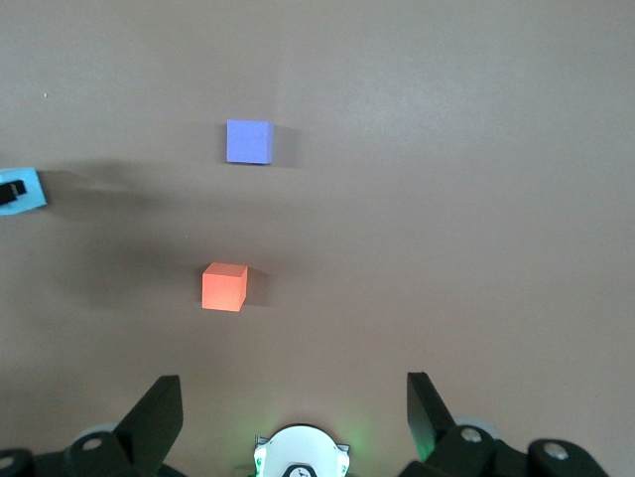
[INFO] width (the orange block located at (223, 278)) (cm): 6.8
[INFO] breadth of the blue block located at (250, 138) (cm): 6.7
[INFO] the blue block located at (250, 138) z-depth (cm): 56.2
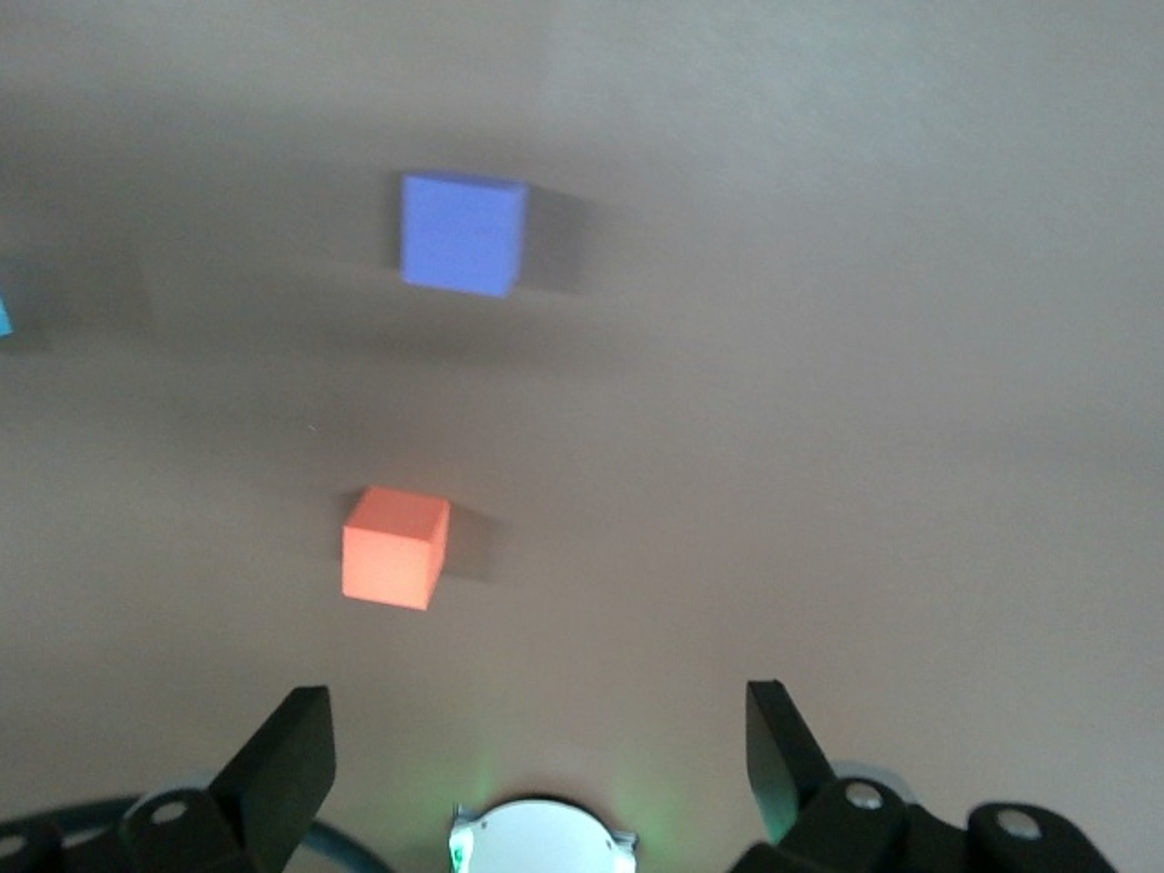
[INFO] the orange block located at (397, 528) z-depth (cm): 50.5
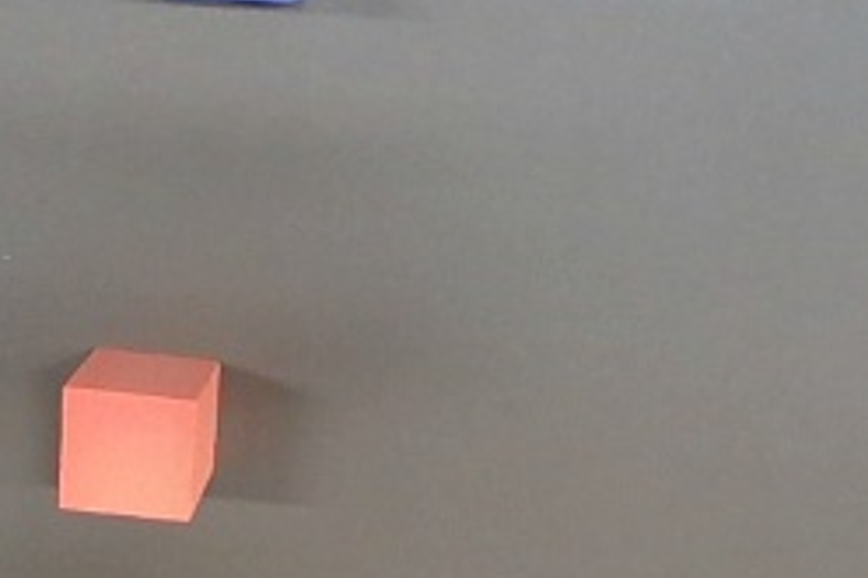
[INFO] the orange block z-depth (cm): 61.6
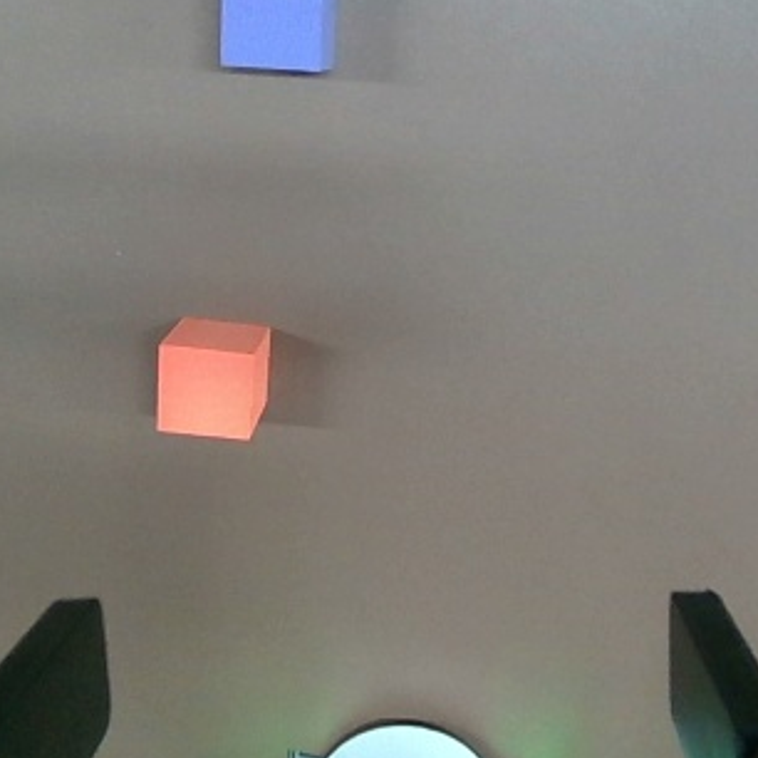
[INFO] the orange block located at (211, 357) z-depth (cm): 61.5
